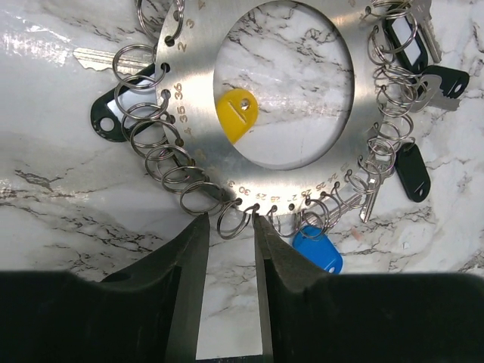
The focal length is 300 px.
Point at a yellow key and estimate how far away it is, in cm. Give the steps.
Location: (237, 107)
Endpoints: (222, 126), (252, 96)
Span in the image = √((252 − 222)² + (126 − 96)²) = 42 px
True span ≈ 2.3 cm
Distance from the camera = focal length × true span ÷ span in the image = 300 × 2.3 ÷ 42 = 16.4 cm
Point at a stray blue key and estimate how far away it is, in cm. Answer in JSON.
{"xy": [318, 249], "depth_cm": 18.9}
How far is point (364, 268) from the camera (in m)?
0.213
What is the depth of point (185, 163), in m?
0.147
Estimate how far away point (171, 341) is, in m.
0.076
